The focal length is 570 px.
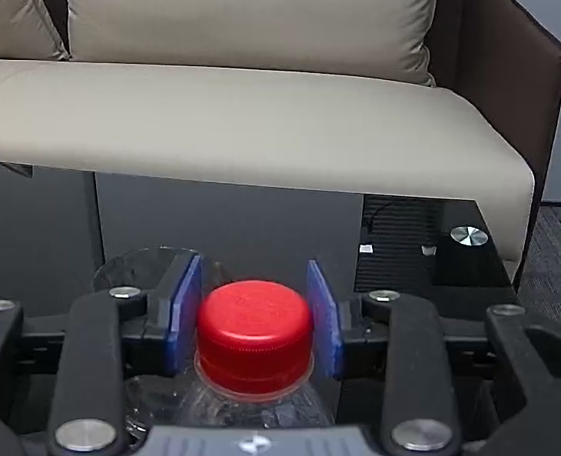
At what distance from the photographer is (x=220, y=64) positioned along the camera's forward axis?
53.67 inches

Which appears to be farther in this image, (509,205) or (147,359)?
(509,205)

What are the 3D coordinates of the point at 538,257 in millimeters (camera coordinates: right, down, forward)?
(692, 100, 1433)

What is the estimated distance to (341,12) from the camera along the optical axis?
1278mm

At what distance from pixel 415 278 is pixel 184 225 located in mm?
239

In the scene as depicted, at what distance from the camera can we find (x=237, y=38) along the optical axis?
52.19 inches

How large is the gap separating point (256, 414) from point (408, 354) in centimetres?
6.3

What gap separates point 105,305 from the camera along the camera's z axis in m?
0.098

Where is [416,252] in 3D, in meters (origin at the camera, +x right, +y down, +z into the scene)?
(0.132, 0.026, 0.548)

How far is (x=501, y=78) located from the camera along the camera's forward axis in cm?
106.4

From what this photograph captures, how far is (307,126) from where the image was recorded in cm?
96.8

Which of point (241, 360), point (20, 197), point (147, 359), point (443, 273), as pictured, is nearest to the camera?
point (147, 359)

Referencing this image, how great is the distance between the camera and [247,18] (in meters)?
1.301

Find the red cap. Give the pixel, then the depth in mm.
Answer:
[254,334], 126 mm

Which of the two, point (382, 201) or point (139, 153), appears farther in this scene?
point (139, 153)

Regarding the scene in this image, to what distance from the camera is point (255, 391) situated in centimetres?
13.2

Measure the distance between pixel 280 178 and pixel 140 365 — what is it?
29.56 inches

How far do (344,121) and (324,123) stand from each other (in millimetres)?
43
